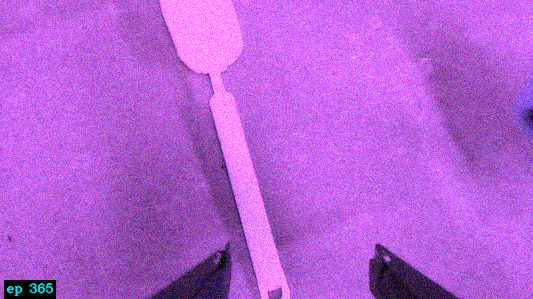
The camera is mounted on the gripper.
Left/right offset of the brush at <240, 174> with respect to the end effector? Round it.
2 inches to the left, more or less.
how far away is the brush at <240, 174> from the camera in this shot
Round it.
Its depth is about 12 inches.
